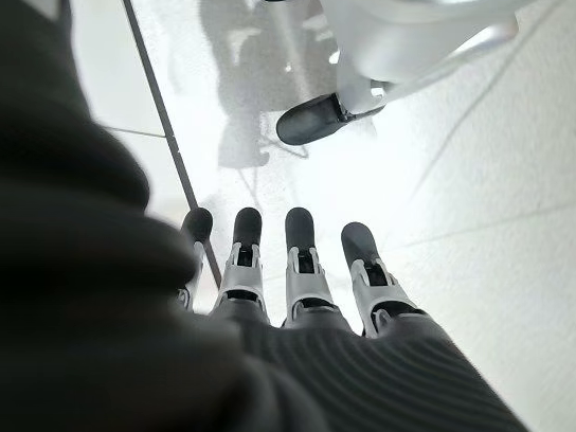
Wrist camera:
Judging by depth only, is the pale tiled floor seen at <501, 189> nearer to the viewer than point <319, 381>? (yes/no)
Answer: No
